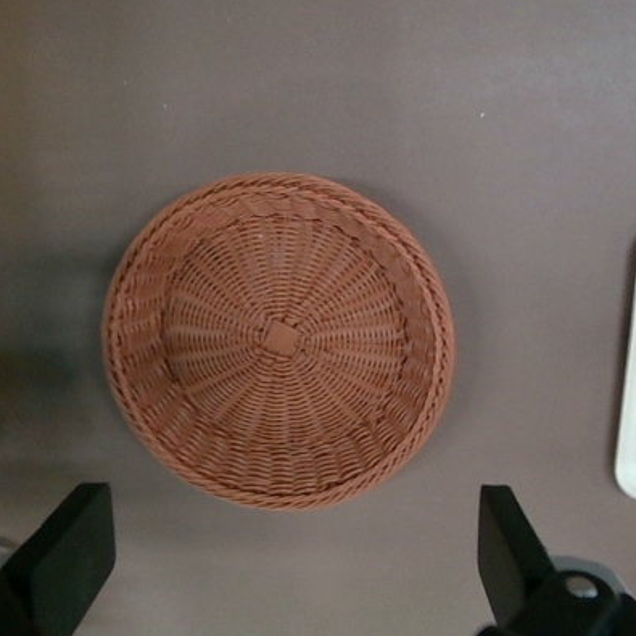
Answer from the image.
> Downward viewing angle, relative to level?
Approximately 74°.
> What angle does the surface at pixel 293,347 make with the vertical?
Approximately 88°.
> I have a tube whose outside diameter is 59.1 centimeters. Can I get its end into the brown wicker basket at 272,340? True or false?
False.
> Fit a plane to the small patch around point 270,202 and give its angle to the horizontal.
Approximately 56°.
